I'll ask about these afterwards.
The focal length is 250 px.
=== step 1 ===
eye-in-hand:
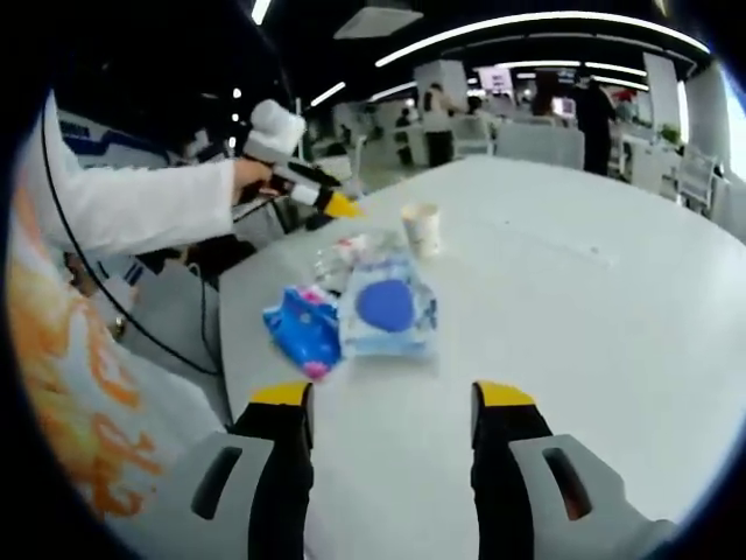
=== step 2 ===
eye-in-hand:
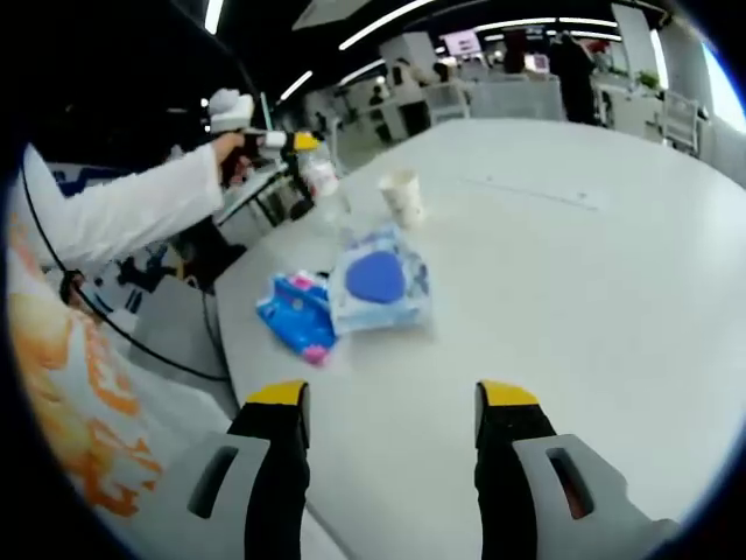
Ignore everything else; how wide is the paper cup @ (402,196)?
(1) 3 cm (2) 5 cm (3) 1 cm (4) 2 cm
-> (2)
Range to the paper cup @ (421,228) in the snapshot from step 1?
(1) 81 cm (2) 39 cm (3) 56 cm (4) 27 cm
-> (2)
